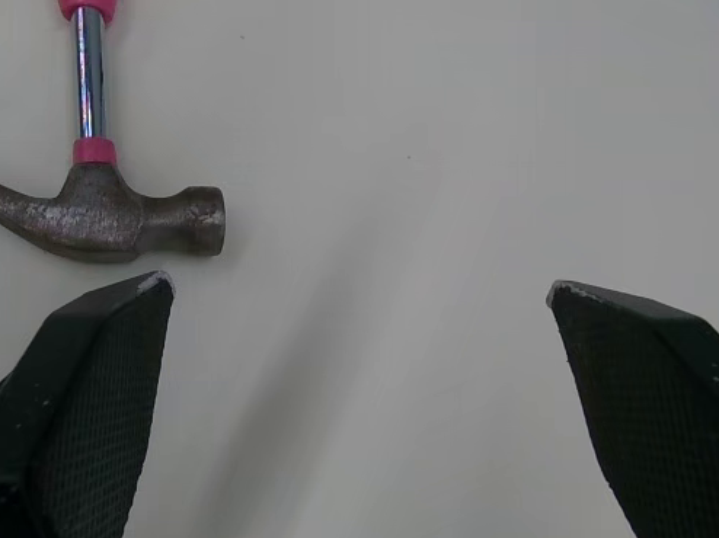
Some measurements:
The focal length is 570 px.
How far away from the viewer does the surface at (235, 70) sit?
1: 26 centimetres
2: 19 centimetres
2
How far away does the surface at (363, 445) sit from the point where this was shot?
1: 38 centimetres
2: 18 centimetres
2
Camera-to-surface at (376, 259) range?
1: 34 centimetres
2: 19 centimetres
2
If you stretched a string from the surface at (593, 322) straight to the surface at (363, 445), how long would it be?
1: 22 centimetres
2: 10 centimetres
2
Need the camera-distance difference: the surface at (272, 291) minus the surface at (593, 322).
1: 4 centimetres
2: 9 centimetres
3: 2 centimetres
2
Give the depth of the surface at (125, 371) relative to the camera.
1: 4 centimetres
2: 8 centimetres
2
